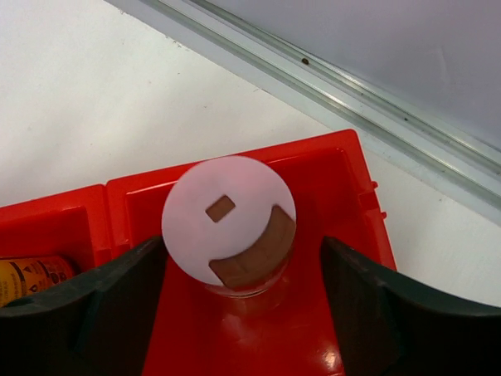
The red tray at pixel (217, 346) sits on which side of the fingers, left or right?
I'm going with left.

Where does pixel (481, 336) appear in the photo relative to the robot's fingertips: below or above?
In the photo, pixel (481, 336) is below the robot's fingertips.

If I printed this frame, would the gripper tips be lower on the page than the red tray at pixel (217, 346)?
No.

